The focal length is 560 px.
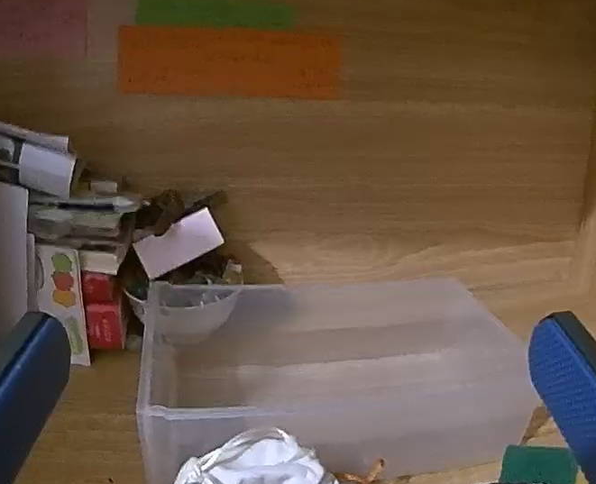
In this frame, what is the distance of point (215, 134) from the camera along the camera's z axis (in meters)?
0.508

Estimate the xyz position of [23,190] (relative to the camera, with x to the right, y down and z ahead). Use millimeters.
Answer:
(-193, -31, 356)

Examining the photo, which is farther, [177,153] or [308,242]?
[308,242]

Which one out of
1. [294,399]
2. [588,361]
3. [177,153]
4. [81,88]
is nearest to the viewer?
[588,361]

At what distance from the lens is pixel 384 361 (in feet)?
1.576

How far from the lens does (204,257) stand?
49.1cm

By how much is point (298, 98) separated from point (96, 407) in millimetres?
328

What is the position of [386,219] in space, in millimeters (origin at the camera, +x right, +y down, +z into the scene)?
(92, -23, 574)

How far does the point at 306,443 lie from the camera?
1.013ft

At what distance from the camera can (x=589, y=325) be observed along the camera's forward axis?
0.537 m

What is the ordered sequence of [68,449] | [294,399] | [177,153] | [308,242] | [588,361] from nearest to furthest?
[588,361]
[68,449]
[294,399]
[177,153]
[308,242]

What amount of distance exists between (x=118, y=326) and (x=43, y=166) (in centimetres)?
14.9

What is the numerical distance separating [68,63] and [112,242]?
0.592 ft

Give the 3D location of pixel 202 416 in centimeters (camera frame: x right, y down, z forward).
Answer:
(-5.0, 9.5, 28.4)

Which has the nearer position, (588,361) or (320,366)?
(588,361)

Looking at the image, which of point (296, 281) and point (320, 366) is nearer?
point (320, 366)

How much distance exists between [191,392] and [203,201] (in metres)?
0.163

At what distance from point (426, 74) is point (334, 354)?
0.287 m

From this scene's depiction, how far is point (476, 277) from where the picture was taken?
2.038 ft

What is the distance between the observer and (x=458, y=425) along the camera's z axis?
331 mm

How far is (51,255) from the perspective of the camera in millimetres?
397

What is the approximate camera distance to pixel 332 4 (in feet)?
1.588

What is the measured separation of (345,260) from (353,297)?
127 mm
